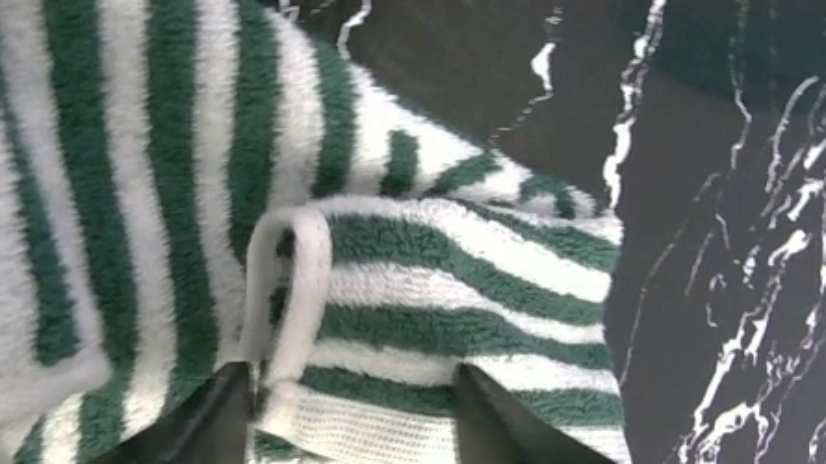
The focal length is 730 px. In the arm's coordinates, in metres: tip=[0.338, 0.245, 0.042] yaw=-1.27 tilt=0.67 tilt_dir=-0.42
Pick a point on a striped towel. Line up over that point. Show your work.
Striped towel: pixel (67, 179)
Where the gripper would land: (349, 382)
Error right in the image ≈ -0.047 m
Error up in the image ≈ 0.046 m
Image right, in the arm's axes = (cos(yaw), sin(yaw)) = (cos(-1.27), sin(-1.27)) = (0.296, -0.955)
Image up, in the arm's axes = (-sin(yaw), cos(yaw)) = (0.955, 0.296)
Move = error right * image right + error up * image up = -0.047 * (0.296, -0.955) + 0.046 * (0.955, 0.296) = (0.030, 0.059) m
New position = tip + move = (0.338, 0.245) + (0.030, 0.059) = (0.368, 0.304) m
Distance to move = sqrt(0.030^2 + 0.059^2) = 0.066 m
Already lined up (within 0.02 m)? 0.066 >= 0.02, so no
